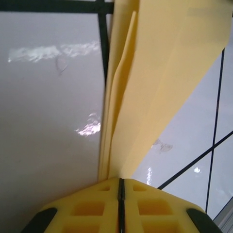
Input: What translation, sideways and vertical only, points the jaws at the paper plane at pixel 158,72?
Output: right by 1.8 cm, up by 5.0 cm
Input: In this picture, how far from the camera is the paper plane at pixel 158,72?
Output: 9.4 cm
